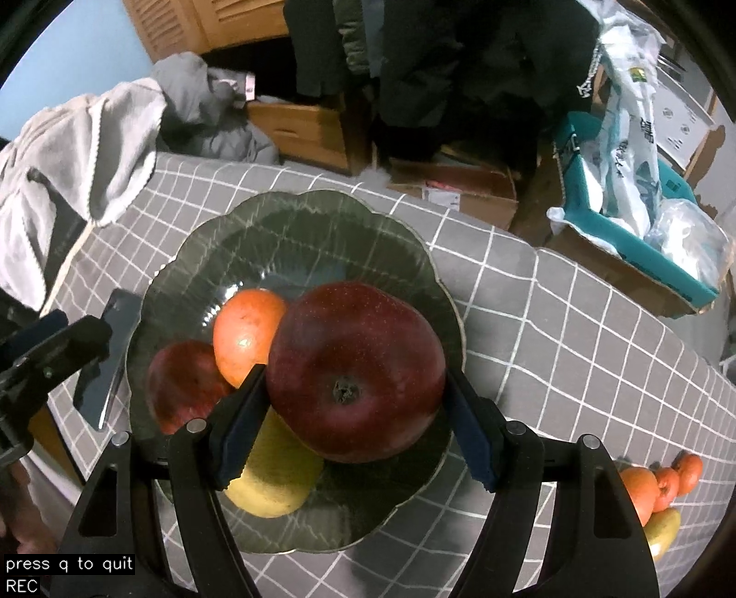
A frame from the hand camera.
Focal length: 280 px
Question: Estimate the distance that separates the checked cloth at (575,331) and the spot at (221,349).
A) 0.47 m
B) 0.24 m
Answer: B) 0.24 m

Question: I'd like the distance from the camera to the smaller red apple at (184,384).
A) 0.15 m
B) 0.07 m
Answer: A) 0.15 m

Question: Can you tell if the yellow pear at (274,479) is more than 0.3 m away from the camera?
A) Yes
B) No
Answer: B) No

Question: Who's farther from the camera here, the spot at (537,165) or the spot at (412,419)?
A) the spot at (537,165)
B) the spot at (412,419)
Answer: A) the spot at (537,165)

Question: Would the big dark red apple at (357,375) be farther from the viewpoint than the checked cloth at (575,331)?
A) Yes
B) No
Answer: B) No

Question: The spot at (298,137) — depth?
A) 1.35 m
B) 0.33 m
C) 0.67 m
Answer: C) 0.67 m

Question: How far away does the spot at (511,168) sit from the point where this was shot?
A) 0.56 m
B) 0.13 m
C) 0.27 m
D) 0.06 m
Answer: A) 0.56 m

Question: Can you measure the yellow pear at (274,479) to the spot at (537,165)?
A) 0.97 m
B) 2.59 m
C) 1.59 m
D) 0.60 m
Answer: D) 0.60 m

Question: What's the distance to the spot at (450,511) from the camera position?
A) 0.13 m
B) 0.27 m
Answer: A) 0.13 m

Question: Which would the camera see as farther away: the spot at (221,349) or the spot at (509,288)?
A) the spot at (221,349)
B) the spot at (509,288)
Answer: B) the spot at (509,288)

